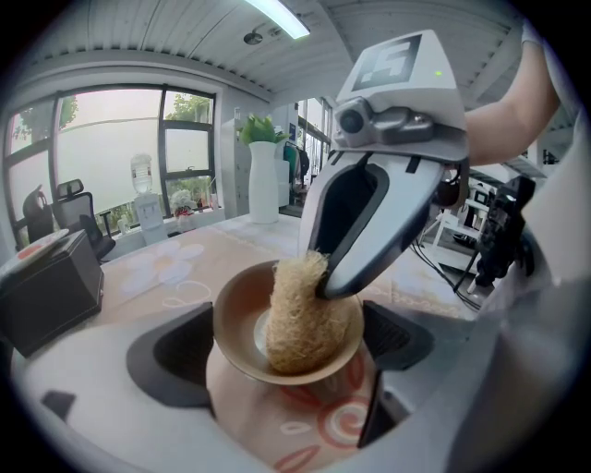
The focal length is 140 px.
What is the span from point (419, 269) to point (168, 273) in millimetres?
462

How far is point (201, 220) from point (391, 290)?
97.59 inches

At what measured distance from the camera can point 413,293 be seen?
161 mm

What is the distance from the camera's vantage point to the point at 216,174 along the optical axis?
2.262 m

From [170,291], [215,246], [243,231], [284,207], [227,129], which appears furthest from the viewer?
[284,207]

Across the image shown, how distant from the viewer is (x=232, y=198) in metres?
2.143

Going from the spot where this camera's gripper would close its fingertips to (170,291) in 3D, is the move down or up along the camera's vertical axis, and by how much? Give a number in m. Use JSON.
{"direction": "down", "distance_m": 0.026}

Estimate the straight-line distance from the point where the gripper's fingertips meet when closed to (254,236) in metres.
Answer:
0.253

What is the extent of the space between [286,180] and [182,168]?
6.737 ft

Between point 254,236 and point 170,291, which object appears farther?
point 254,236

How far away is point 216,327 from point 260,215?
0.359 meters

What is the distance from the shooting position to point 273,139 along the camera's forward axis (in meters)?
0.339

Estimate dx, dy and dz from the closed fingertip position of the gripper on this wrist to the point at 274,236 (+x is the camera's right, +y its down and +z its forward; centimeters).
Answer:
(-5.2, -5.1, 23.0)

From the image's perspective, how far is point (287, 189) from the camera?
3.060 metres

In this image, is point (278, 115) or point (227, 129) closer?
point (227, 129)

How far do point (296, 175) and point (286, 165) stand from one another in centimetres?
55.7

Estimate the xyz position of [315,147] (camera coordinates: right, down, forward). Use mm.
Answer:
(938, -3651, 5091)

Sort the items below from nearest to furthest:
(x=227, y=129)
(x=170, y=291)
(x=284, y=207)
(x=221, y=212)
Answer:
(x=170, y=291) → (x=227, y=129) → (x=221, y=212) → (x=284, y=207)

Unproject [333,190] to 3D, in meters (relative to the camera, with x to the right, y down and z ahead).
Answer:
(0.033, -0.036, 0.105)

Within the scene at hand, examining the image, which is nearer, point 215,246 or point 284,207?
point 215,246

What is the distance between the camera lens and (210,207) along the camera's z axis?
230.6cm

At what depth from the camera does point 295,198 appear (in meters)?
3.584

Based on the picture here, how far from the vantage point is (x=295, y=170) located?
3253 millimetres

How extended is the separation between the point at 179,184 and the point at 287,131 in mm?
2903

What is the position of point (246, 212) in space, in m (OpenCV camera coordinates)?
(-0.797, -0.410, 2.287)

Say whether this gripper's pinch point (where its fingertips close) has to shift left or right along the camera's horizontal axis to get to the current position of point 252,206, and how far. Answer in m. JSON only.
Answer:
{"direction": "left", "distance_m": 0.130}

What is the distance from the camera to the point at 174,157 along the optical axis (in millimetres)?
1645
